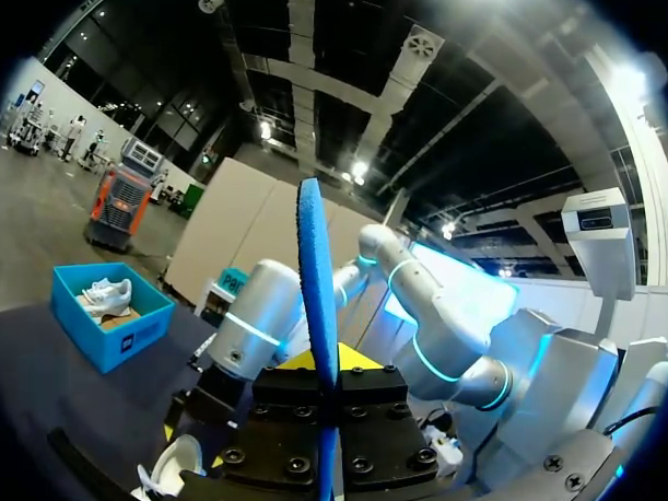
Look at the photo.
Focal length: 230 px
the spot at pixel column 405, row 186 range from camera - 6375mm
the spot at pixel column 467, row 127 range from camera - 3436mm
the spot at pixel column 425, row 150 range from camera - 4636mm
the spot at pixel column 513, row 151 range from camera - 3155mm
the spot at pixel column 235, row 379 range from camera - 282mm
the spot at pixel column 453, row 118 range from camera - 3445mm
